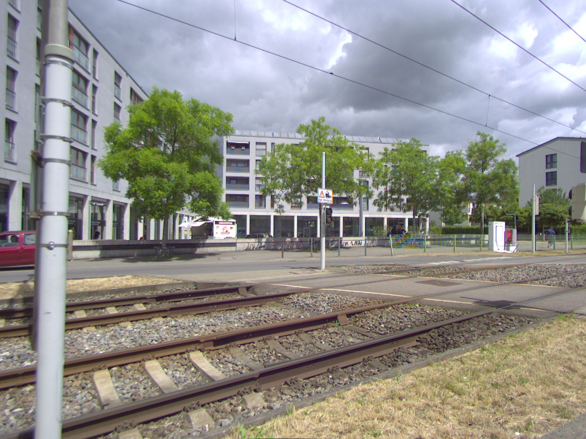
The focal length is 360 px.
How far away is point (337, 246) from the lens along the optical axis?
22484 millimetres

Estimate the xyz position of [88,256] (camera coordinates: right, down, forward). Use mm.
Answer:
(-10179, 1768, 17698)

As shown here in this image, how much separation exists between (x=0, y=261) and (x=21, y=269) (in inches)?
28.4

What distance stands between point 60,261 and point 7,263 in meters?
11.1

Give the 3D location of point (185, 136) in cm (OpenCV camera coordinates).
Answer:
(-501, -372, 1668)

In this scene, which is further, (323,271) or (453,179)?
(453,179)

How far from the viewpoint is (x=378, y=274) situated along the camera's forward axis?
1071 cm

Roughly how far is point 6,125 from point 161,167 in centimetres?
1200

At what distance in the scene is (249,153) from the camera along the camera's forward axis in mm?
59167

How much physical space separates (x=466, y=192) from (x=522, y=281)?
81.0 feet

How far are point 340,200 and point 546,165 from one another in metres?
34.1

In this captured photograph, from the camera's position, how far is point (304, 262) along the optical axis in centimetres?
1442

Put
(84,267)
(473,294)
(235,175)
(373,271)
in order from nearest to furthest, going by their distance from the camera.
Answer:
(473,294)
(373,271)
(84,267)
(235,175)

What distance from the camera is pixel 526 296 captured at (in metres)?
7.51

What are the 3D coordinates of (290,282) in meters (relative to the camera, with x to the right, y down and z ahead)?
(-0.07, 1.56, 9.26)

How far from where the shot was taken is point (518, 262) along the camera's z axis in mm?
14358

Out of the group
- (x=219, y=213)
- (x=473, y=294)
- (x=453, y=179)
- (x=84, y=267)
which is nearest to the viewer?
(x=473, y=294)

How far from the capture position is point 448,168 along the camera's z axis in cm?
2455

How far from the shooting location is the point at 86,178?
28.3 m

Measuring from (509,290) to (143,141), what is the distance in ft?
50.3

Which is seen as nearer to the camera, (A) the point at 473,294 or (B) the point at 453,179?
(A) the point at 473,294

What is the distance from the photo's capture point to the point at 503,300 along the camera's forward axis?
278 inches

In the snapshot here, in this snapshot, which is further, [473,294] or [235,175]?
[235,175]
